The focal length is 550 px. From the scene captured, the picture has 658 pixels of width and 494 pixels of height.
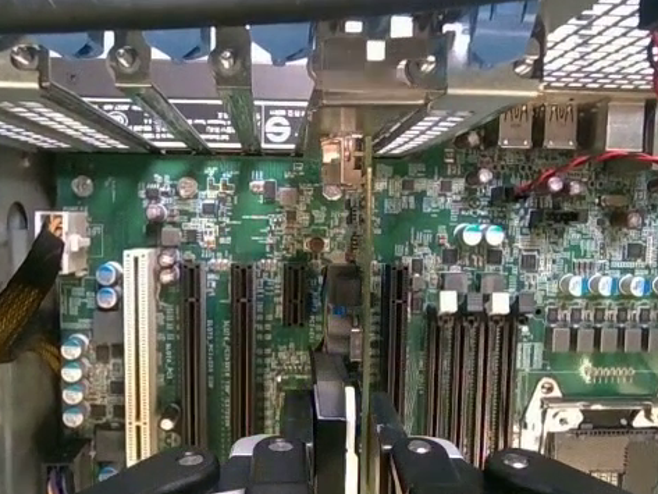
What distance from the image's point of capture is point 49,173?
21.8cm

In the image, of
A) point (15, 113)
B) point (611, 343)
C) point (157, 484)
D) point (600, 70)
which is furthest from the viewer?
point (611, 343)

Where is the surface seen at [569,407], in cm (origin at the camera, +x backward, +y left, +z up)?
(-23.5, -10.1, -6.8)

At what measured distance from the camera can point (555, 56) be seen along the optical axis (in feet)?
0.528

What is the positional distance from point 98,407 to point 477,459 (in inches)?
6.31

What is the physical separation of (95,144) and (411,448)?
150 millimetres

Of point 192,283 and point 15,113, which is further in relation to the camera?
point 192,283

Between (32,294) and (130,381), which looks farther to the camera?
(130,381)

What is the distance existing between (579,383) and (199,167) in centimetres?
18.4

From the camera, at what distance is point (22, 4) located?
70 millimetres

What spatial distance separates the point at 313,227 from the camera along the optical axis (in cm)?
22.5

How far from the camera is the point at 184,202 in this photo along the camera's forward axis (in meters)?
0.220

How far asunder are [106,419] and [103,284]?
5.6 cm

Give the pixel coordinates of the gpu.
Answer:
[340,320]

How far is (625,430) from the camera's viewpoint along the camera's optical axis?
0.783ft

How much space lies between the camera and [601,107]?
20.9cm

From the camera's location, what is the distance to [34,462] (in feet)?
0.680

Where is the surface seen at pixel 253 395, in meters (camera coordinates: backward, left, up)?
(-0.222, 0.031, -0.061)
